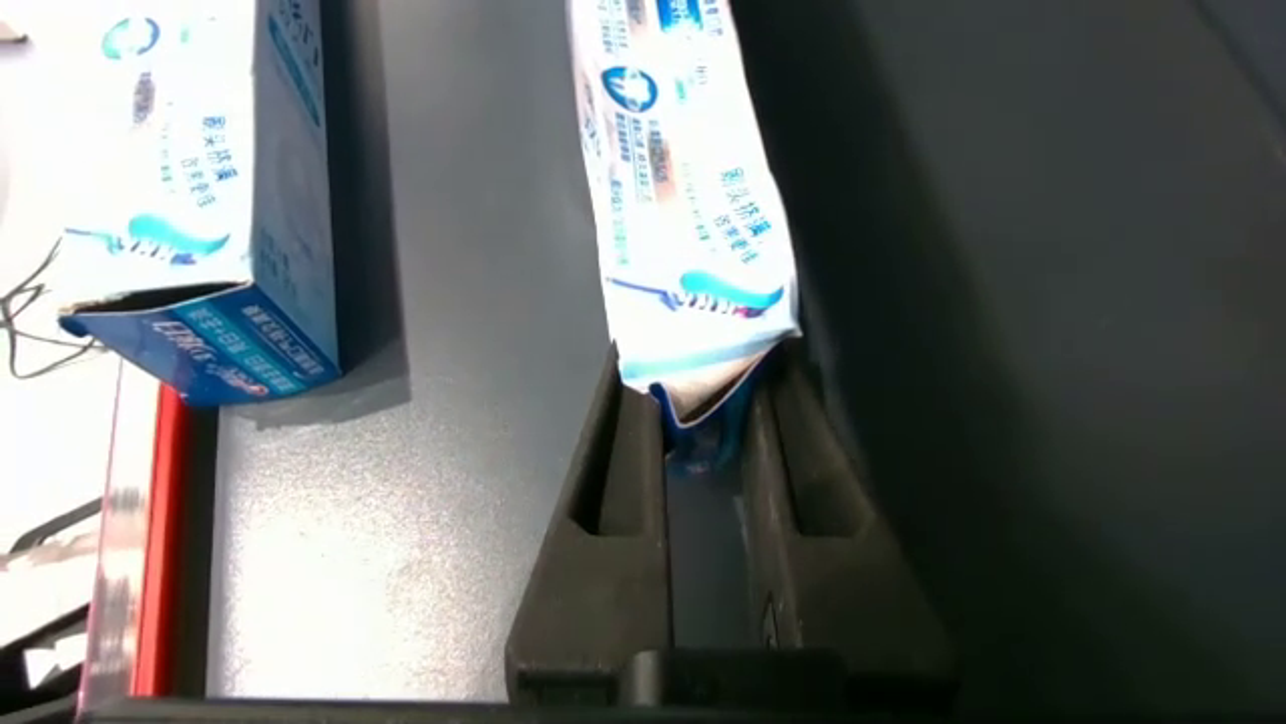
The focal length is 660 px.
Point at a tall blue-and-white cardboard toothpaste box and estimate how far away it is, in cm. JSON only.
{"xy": [193, 254], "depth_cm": 11.2}
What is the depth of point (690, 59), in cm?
12.7
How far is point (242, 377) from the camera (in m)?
0.136
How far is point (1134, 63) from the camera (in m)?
0.189
